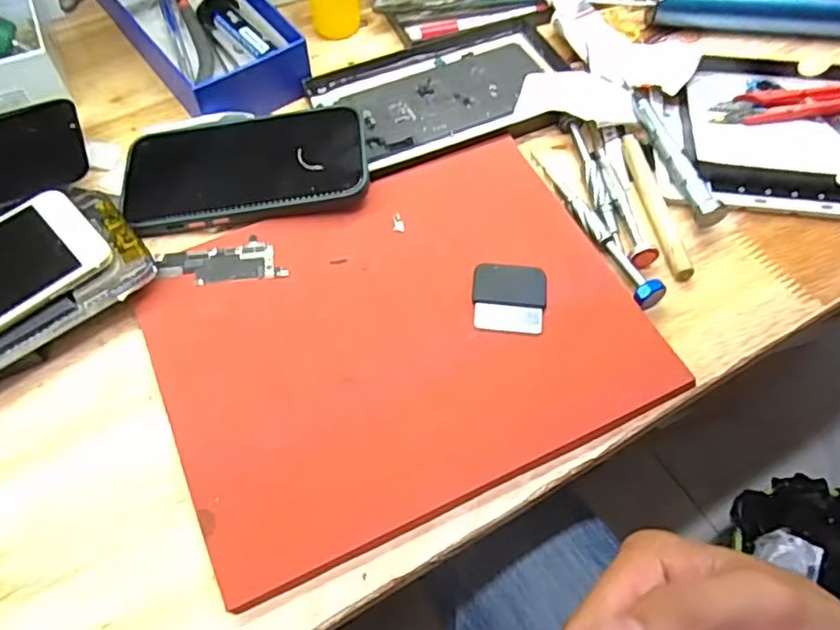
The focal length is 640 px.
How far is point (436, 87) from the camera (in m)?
0.435
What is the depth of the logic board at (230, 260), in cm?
36.0
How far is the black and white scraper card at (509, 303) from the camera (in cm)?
34.8
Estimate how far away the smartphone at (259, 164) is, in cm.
38.8
